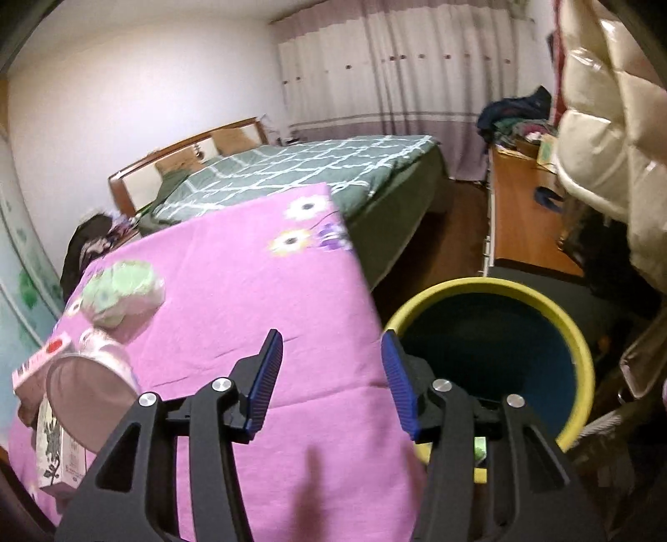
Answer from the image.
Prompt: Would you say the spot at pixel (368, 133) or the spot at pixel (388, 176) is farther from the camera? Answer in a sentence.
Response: Checking the spot at pixel (368, 133) against the spot at pixel (388, 176), the farther from the camera turns out to be the spot at pixel (368, 133).

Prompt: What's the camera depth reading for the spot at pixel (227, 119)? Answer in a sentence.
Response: From the lens, the spot at pixel (227, 119) is about 2.5 m away.

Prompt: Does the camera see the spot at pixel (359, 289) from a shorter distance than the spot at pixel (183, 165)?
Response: Yes.

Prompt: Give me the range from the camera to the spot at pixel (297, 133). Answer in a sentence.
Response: The distance from the camera to the spot at pixel (297, 133) comes out to 3.3 m.

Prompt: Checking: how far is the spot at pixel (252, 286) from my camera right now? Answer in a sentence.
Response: The spot at pixel (252, 286) is at a depth of 0.3 m.

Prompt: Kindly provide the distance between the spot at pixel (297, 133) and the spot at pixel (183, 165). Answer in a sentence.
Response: The actual distance between the spot at pixel (297, 133) and the spot at pixel (183, 165) is close to 1.9 m.

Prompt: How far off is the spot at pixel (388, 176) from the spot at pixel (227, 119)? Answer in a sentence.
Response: Going straight from the spot at pixel (227, 119) to the spot at pixel (388, 176) covers 2.4 m.

